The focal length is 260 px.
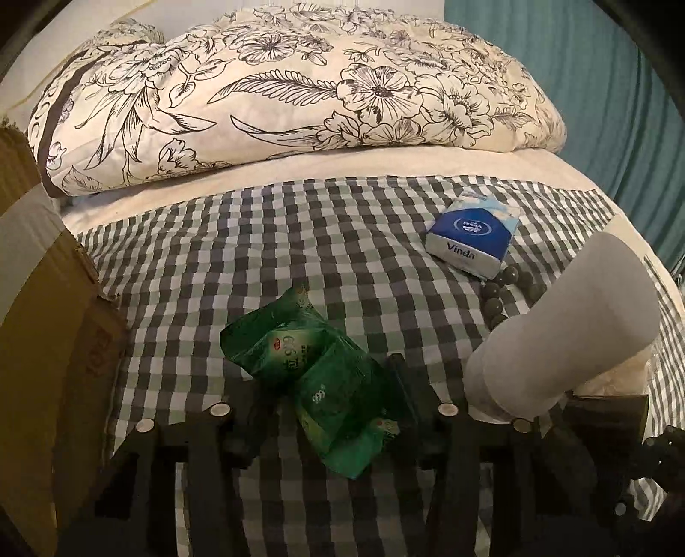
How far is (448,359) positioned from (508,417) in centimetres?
4.6

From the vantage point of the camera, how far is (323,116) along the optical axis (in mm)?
231

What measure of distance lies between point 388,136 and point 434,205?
5.20 inches

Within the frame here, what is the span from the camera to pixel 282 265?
0.162 meters

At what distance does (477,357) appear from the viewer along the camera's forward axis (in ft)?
0.333

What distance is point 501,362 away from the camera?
8.0cm

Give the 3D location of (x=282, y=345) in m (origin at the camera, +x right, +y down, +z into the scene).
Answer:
(-0.016, 0.017, 0.086)

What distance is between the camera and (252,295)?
148 mm

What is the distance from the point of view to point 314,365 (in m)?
0.084

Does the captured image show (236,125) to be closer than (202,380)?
No

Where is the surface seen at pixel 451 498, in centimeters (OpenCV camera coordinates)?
(2.8, 4.7, 4.3)

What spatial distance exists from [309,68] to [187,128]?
147 millimetres

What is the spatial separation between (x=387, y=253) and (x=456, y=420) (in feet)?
0.379

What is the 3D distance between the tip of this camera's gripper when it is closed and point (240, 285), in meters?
0.071

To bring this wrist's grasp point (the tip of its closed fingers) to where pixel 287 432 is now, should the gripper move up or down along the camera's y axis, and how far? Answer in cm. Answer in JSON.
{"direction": "down", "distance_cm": 2.5}

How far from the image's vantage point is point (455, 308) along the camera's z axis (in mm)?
138

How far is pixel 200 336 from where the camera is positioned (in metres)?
0.131

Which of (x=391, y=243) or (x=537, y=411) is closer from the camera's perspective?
(x=537, y=411)

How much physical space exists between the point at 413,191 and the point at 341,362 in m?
0.178

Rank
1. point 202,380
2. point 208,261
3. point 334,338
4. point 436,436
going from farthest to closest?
point 208,261, point 202,380, point 334,338, point 436,436

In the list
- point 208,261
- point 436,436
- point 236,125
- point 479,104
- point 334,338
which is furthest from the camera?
point 479,104

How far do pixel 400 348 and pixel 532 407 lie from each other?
7.1 centimetres

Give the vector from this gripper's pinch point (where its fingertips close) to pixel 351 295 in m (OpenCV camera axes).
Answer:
(0.011, -0.034, 0.015)

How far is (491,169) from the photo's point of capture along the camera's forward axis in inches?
10.03

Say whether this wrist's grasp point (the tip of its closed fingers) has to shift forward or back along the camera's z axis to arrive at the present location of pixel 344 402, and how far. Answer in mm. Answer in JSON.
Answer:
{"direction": "back", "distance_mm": 49}

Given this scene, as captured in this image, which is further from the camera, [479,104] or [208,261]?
[479,104]

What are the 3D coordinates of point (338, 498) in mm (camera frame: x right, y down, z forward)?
(3, 82, 83)
